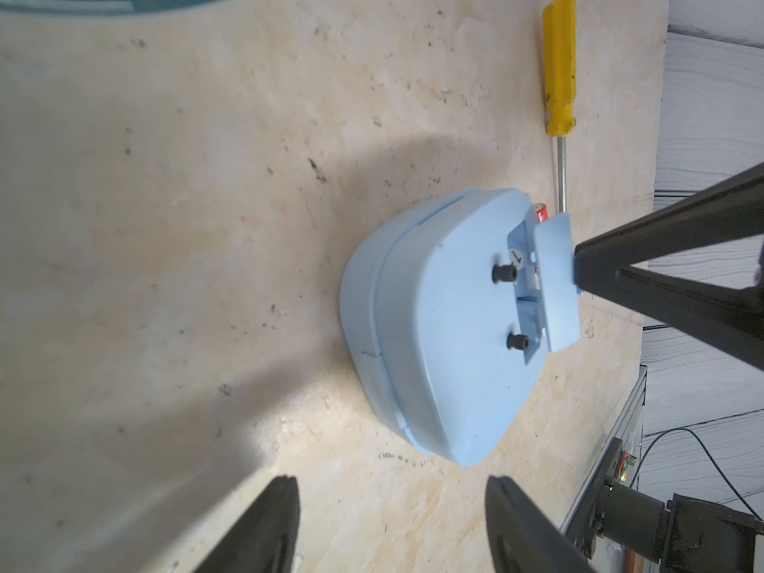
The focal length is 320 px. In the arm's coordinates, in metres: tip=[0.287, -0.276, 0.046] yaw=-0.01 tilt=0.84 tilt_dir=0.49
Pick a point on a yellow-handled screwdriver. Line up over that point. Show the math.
Yellow-handled screwdriver: at (561, 82)
Where the gripper would land: (323, 443)
Gap right in the picture ≈ 0.161 m
Gap up in the picture ≈ 0.167 m
Picture right, in the arm's axes = (cos(yaw), sin(yaw)) = (cos(-0.01), sin(-0.01)) = (1.000, -0.010)
Picture up, in the arm's axes = (-sin(yaw), cos(yaw)) = (0.010, 1.000)
Move = gap right * picture right + gap up * picture up = 0.161 * (1.000, -0.010) + 0.167 * (0.010, 1.000) = (0.163, 0.165) m
Goal = tip + move = (0.287, -0.276) + (0.163, 0.165) = (0.450, -0.111) m
Distance to move = sqrt(0.163^2 + 0.165^2) = 0.232 m
Lined up before the move (within 0.02 m)? 0.232 >= 0.02, so no
